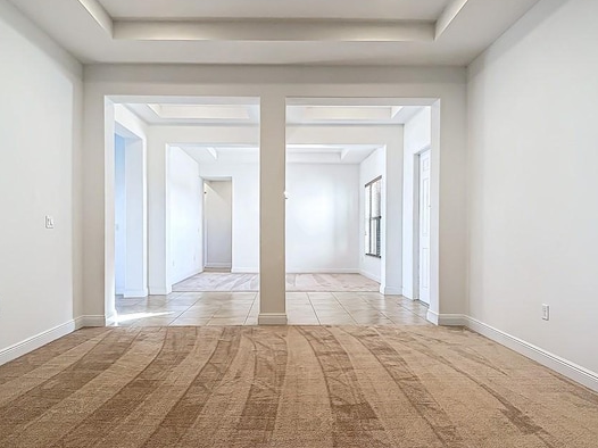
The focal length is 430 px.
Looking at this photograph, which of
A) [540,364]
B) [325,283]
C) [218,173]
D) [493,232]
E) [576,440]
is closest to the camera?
[576,440]

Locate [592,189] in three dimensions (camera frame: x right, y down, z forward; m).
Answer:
(1.83, -0.22, 2.74)

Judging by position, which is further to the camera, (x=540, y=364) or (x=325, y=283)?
(x=325, y=283)

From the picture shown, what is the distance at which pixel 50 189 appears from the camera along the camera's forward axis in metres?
3.85

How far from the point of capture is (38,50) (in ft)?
11.9

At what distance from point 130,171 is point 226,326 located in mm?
3455

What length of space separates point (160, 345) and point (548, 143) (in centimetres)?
350

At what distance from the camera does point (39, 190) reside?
3651 millimetres

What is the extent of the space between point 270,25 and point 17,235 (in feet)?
9.16

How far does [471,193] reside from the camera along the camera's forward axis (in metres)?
4.54

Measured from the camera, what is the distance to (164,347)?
144 inches

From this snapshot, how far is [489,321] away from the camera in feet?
13.5

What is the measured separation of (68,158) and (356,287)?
17.9ft

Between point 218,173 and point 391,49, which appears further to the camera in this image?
point 218,173

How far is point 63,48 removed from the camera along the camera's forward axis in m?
4.05

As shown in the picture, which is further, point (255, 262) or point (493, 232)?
point (255, 262)

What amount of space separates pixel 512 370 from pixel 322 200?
8.25 metres

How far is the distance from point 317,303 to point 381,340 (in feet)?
7.45

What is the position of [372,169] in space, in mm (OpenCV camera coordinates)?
(1646, -1220, 9751)

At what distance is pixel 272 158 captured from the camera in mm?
4623

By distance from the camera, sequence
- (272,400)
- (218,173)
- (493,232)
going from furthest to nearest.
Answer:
(218,173), (493,232), (272,400)

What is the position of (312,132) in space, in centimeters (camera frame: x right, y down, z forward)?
(21, -150, 705)

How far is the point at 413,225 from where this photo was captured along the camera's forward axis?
6.53 metres
